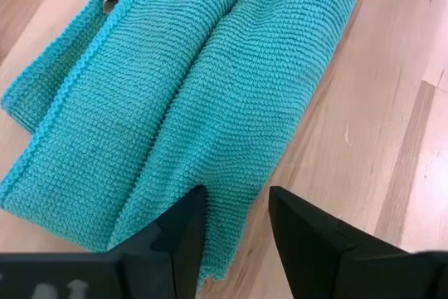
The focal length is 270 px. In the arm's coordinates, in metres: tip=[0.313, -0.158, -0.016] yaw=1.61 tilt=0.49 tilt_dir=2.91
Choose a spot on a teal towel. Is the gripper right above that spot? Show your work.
Teal towel: at (159, 100)
Where the gripper would land: (235, 199)
Error right in the image ≈ -0.031 m
Error up in the image ≈ 0.040 m
Image right, in the arm's axes = (cos(yaw), sin(yaw)) = (cos(1.61), sin(1.61)) = (-0.039, 0.999)
Image up, in the arm's axes = (-sin(yaw), cos(yaw)) = (-0.999, -0.039)
Move = error right × image right + error up × image up = -0.031 × (-0.039, 0.999) + 0.040 × (-0.999, -0.039) = (-0.039, -0.033) m
New position = tip + move = (0.313, -0.158) + (-0.039, -0.033) = (0.274, -0.191) m
Distance to move = √((-0.039)² + (-0.033)²) = 0.051 m
Lined up (within 0.02 m)? 0.051 ≥ 0.02, so no
